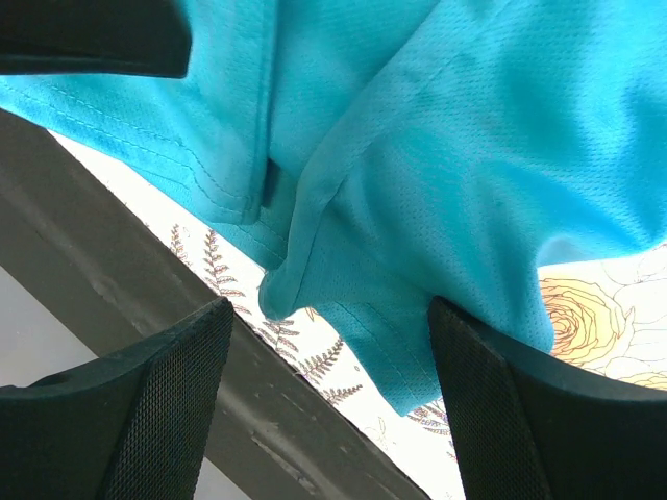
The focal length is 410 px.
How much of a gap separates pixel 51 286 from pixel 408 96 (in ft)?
0.799

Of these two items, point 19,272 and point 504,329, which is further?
point 19,272

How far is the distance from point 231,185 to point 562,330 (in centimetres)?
12.1

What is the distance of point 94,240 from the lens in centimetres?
20.9

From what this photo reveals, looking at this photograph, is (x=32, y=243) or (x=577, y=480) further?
(x=32, y=243)

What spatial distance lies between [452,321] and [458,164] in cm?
4.6

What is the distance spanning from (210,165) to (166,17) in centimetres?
4.4

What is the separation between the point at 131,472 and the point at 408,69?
0.346ft

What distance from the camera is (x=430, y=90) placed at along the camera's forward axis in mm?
100

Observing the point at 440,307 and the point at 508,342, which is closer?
the point at 508,342

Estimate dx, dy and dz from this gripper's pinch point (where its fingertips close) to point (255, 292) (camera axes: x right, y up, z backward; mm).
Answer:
(-33, 2, -34)

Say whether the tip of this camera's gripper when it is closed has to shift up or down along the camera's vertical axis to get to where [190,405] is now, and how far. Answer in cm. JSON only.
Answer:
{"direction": "down", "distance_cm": 2.1}

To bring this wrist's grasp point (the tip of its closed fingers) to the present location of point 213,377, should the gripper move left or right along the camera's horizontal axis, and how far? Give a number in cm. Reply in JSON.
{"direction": "left", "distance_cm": 3.6}

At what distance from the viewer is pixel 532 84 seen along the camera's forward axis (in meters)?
0.091

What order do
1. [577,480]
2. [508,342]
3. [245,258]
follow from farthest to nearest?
[245,258] → [508,342] → [577,480]

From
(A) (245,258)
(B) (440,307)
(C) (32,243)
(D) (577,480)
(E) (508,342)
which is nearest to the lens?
(D) (577,480)

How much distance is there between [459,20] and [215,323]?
0.106 meters

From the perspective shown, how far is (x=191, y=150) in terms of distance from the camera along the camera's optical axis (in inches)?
5.44

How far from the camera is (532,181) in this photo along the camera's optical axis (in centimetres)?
10.3

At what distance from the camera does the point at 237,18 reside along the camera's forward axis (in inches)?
4.22

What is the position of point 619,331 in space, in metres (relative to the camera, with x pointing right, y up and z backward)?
(0.093, -0.025, -0.131)

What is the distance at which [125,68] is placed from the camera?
0.103 meters

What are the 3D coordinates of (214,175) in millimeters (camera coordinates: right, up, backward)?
(-40, 26, -135)

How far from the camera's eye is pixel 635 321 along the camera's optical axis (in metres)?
0.128

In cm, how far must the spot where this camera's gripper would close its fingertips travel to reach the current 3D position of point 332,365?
4.8

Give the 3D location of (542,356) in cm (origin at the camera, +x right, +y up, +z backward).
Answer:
(4.7, -2.3, -9.1)

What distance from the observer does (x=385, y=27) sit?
9.9cm
